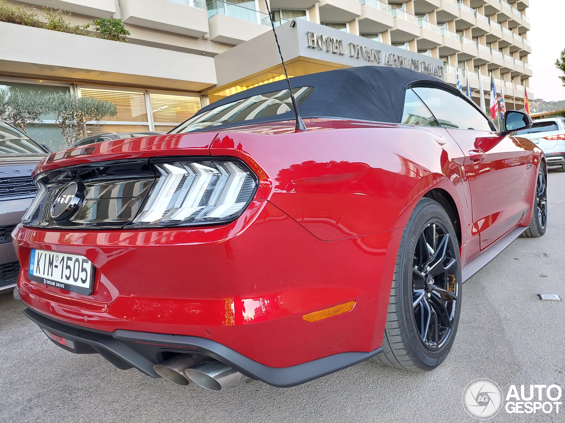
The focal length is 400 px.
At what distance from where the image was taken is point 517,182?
2982 millimetres

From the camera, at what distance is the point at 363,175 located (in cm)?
135

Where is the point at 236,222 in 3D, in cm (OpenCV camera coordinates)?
(-13, 3, 111)

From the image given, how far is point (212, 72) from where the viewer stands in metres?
14.5

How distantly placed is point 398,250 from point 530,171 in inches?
99.4

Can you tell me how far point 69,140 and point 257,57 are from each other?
632 centimetres

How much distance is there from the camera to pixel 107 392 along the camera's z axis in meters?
1.75

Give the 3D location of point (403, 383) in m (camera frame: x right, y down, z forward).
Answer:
(0.51, 0.73, 1.68)

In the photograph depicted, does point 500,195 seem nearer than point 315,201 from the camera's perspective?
No

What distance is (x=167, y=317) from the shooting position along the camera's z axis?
3.91 ft

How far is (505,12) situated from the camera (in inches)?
1544

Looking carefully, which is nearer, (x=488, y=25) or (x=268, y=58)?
(x=268, y=58)

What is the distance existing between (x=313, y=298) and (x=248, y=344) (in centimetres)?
24

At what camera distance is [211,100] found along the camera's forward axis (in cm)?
1609

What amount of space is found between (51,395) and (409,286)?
5.29ft

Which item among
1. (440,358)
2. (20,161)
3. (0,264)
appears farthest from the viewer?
(20,161)

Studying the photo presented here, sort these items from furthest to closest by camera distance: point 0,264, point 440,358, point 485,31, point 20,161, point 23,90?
1. point 485,31
2. point 23,90
3. point 20,161
4. point 0,264
5. point 440,358

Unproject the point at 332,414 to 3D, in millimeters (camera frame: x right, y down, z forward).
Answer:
(188, 768, 1502)

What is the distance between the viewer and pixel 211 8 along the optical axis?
14.9 m

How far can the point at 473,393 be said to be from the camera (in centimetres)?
157

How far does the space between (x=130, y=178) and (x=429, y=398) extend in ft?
4.58

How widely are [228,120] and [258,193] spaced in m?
1.20

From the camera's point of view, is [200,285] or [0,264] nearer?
[200,285]
